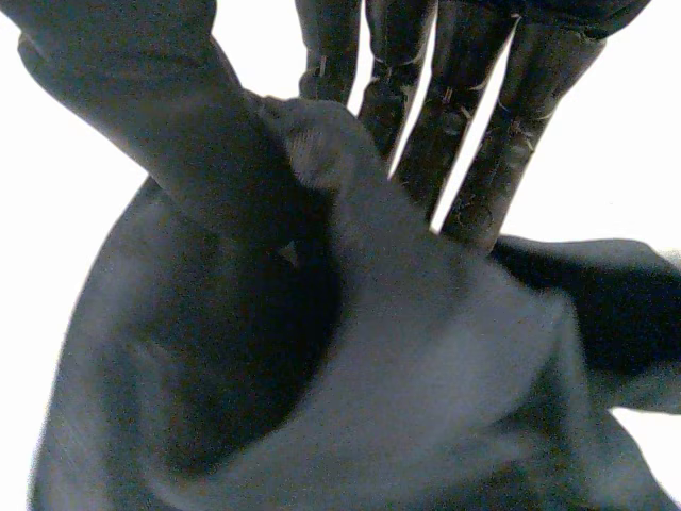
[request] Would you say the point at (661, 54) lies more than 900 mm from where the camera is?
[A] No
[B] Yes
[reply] A
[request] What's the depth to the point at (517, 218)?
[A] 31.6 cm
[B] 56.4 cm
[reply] B
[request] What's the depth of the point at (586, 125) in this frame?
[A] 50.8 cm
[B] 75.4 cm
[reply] A
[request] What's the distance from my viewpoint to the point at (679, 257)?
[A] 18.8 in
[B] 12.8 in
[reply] A
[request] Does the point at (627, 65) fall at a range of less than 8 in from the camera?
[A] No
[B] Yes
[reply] A
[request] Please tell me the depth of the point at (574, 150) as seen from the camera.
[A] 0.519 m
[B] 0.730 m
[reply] A
